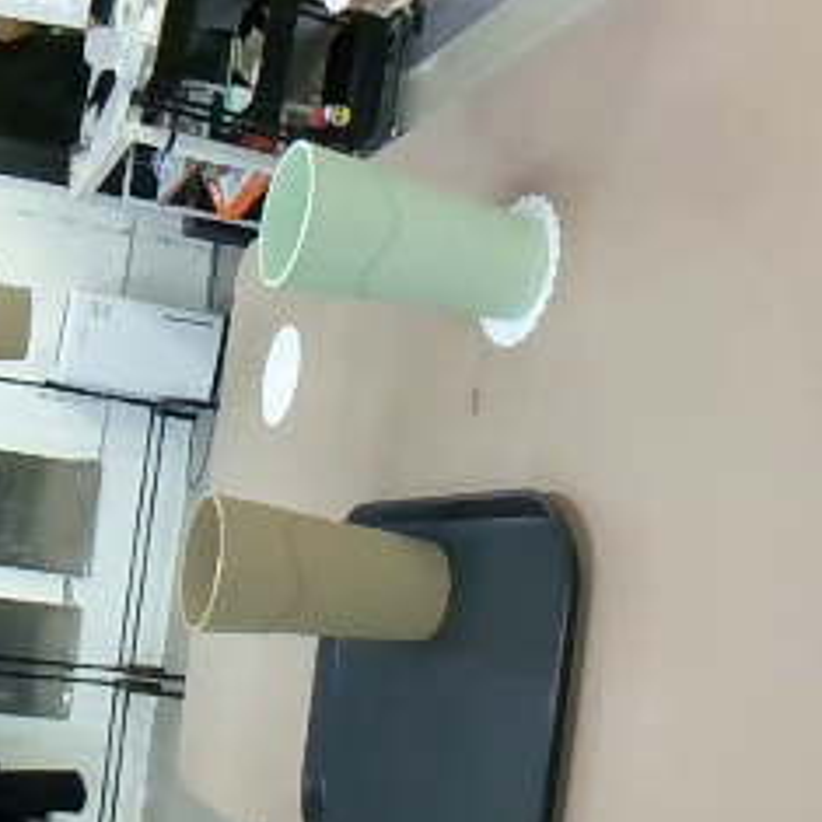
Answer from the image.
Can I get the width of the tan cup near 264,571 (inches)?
2.9 in.

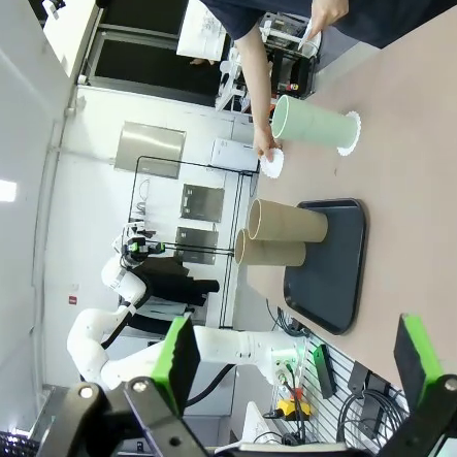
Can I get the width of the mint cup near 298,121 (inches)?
2.9 in.

